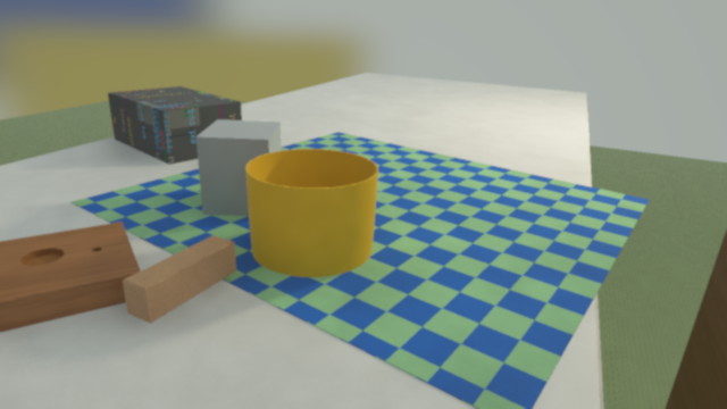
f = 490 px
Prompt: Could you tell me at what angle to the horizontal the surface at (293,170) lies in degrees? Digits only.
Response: 89

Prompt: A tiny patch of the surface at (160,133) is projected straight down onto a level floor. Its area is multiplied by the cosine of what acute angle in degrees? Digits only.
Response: 89

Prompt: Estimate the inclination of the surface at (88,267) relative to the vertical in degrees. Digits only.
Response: 90

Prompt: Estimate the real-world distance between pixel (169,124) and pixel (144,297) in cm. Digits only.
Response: 27.8

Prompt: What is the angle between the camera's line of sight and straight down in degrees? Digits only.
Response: 68

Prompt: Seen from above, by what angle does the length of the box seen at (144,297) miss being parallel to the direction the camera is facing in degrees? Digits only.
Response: 27

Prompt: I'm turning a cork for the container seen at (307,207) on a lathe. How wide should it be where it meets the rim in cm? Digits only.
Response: 8.1

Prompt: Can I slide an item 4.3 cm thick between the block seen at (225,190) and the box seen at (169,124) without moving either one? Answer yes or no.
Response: Yes

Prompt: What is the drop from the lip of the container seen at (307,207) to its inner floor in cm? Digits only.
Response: 5.5

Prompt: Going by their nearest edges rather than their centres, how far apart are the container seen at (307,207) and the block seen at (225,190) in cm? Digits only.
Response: 2.0

